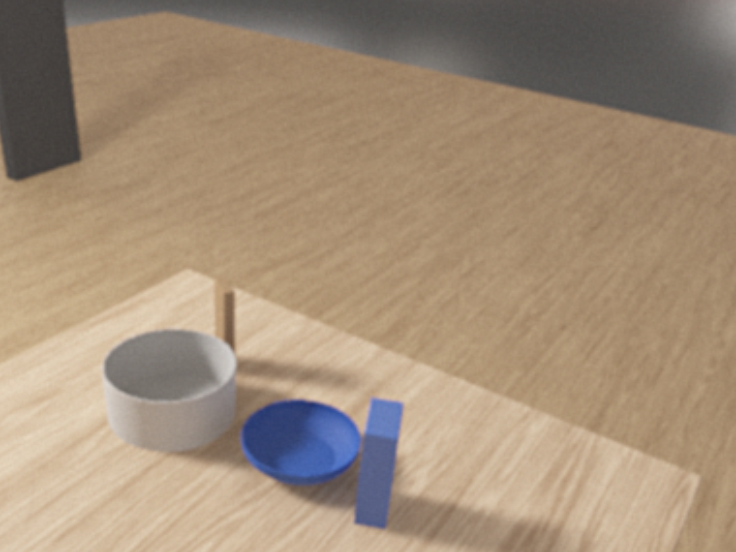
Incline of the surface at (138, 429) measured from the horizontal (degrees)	89
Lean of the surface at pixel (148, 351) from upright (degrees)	0
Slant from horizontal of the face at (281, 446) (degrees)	2
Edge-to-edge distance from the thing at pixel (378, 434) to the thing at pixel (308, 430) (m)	0.009
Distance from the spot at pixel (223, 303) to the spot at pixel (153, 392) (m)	0.102
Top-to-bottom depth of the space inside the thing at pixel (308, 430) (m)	0.022
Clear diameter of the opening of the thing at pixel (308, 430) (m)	0.095
